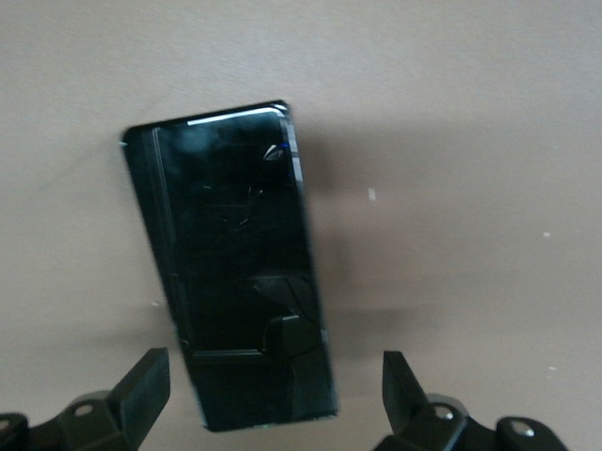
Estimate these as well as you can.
- My fingers need to get to the phone at (235, 272). Left or right, up or down, forward or back, by how much each in mm? Leave out the unit. Positive means right and down and forward.
= [-18, -41, -4]
